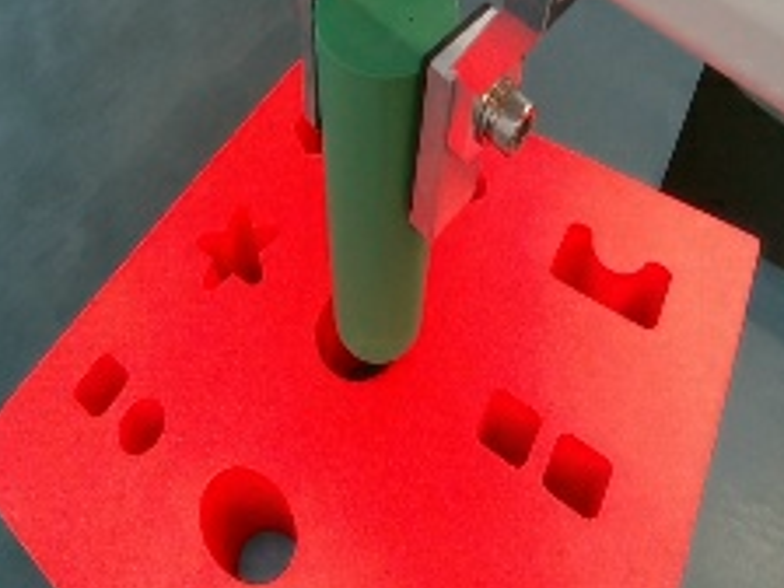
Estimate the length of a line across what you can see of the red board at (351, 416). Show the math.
Actual size ≈ 24.2 cm
Opposite edges: (57, 345), (697, 500)
Apparent size = √((697 − 57)² + (500 − 345)²) = 659 px
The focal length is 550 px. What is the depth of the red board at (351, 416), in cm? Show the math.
Depth = focal length × actual size / apparent size = 550 × 24.2 / 659 = 20.2 cm
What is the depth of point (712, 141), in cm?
26.2
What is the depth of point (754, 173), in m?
0.256
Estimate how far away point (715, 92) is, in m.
0.250
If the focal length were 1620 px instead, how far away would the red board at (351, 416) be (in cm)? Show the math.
Depth = focal length × actual size / apparent size = 1620 × 24.2 / 659 = 59.5 cm
